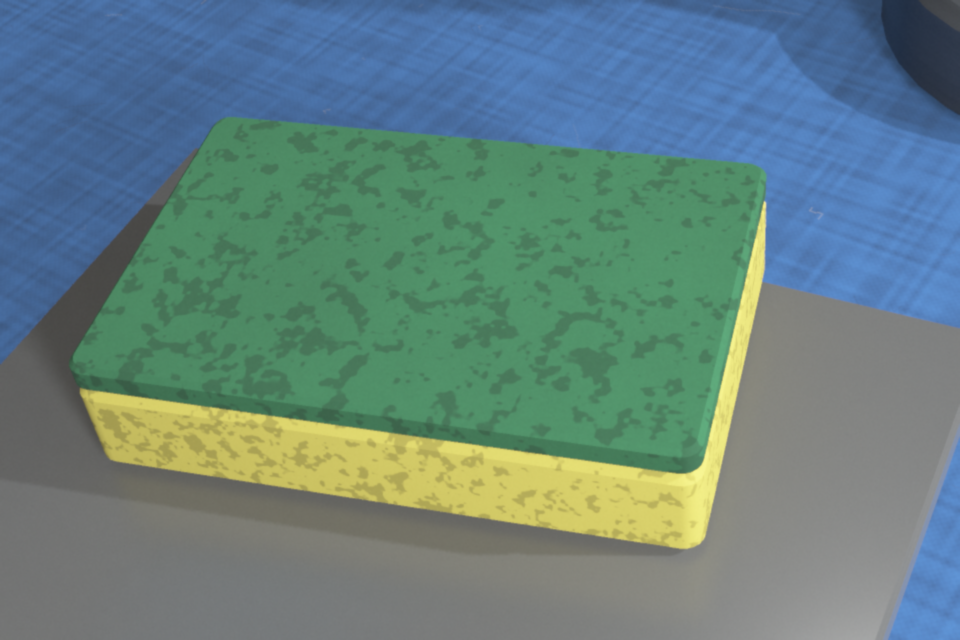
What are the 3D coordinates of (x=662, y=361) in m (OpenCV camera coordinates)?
(0.030, 0.007, 0.265)

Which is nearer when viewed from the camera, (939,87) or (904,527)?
(904,527)

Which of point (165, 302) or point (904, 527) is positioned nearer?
point (904, 527)

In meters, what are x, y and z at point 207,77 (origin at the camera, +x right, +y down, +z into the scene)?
(-0.089, -0.079, 0.526)

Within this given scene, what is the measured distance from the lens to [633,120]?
0.486 meters

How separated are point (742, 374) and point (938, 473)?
0.131ft

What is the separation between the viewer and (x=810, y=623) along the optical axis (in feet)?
0.842

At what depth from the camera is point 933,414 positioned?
0.285 m

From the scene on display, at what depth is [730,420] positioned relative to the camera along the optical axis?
0.936 feet

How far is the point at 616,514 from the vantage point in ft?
0.871

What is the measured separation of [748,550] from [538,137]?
0.780 ft

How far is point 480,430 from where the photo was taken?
0.260 metres

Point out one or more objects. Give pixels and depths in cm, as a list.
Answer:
- sponge [439,325]: 27.6 cm

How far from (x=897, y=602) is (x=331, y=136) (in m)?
0.139

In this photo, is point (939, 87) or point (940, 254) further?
point (939, 87)

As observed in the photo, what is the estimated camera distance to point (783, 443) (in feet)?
0.930

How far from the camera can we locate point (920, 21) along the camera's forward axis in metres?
0.463

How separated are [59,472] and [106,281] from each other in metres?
0.052
